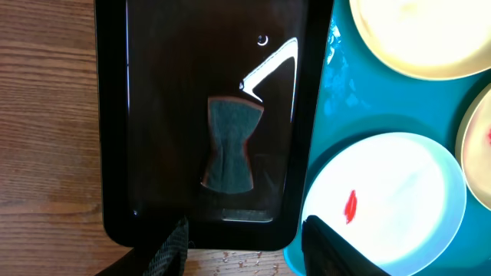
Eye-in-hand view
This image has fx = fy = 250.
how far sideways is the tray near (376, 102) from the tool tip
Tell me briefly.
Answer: 5.4 inches right, approximately.
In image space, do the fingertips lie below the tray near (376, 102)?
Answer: Yes.
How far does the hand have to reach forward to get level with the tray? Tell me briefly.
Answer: 7.2 inches or so.
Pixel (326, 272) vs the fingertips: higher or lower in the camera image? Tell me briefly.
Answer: Pixel (326, 272) is lower in the camera image.
